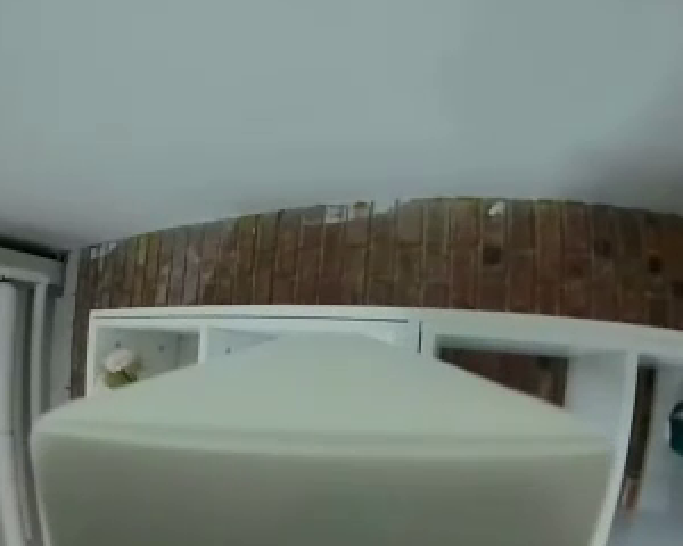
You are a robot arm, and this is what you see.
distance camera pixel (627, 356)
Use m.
Somewhere near 0.345 m.

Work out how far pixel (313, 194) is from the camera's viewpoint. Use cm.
Approximately 84.2 cm.

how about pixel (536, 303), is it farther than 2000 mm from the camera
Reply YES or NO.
NO

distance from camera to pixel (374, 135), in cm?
The camera is 61.8 cm from pixel (374, 135).

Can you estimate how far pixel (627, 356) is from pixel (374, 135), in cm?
Approximately 50.8 cm.

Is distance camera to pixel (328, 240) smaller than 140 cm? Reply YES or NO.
YES

